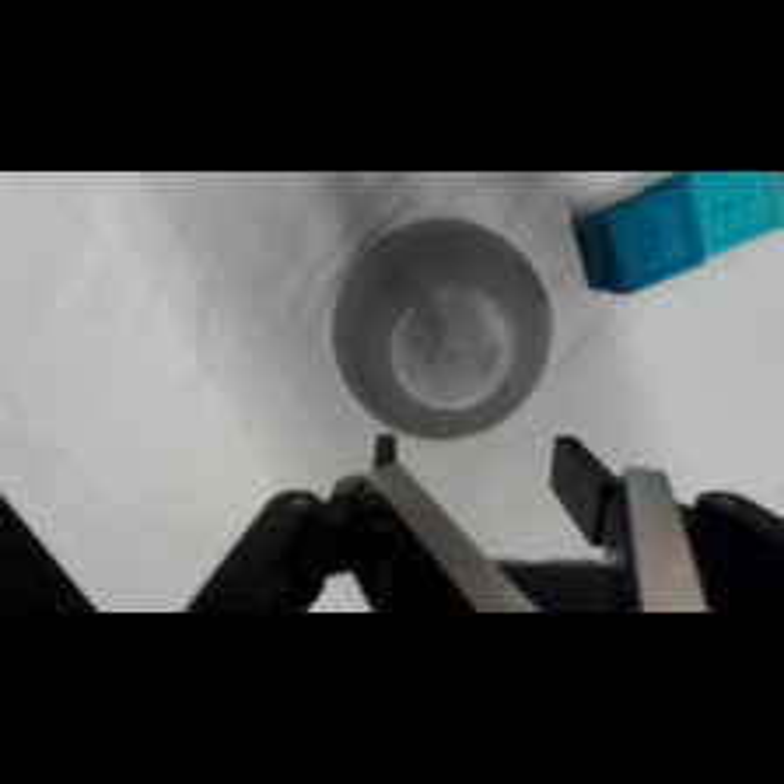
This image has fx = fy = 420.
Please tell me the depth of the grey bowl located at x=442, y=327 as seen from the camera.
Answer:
28.3 centimeters
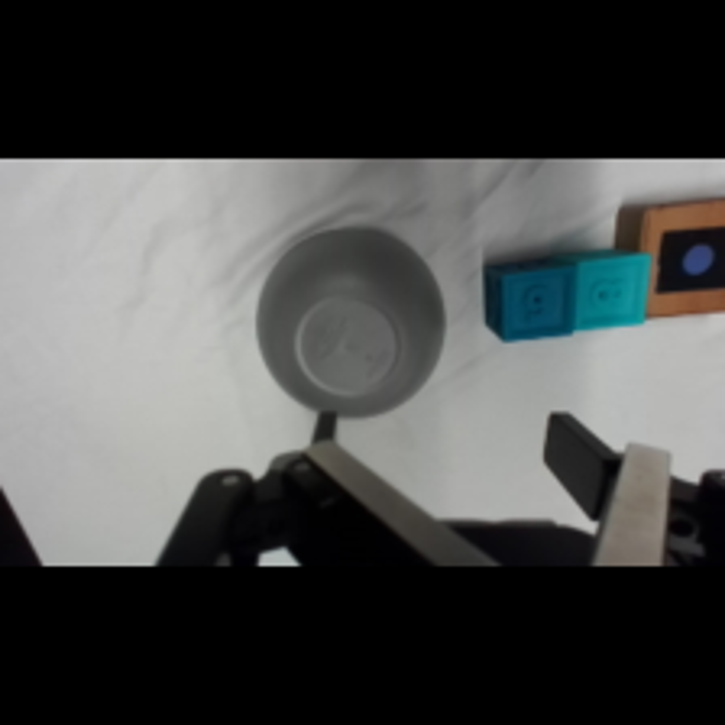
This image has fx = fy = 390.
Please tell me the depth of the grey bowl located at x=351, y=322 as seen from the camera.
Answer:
30.3 centimeters
